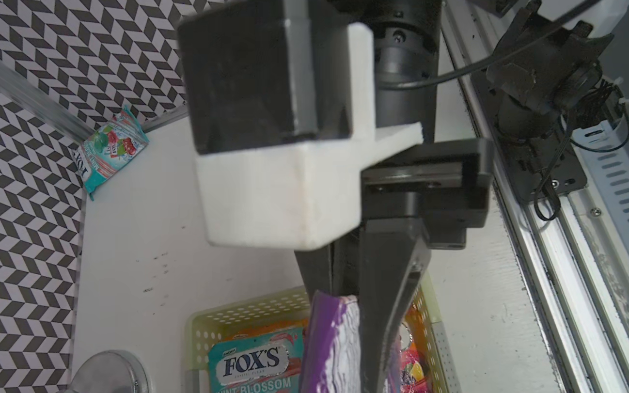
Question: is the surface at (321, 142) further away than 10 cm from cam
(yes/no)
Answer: no

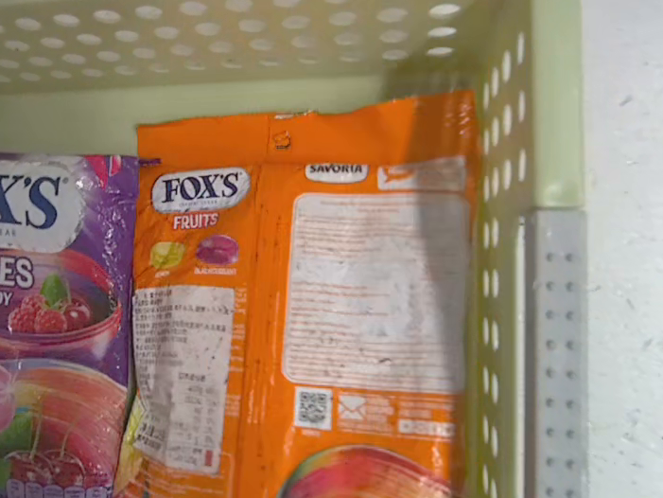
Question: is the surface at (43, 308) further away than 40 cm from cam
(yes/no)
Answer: no

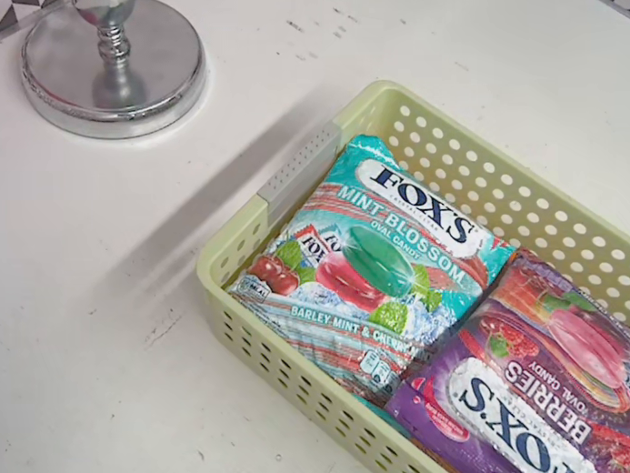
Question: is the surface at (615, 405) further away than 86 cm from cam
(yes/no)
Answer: no

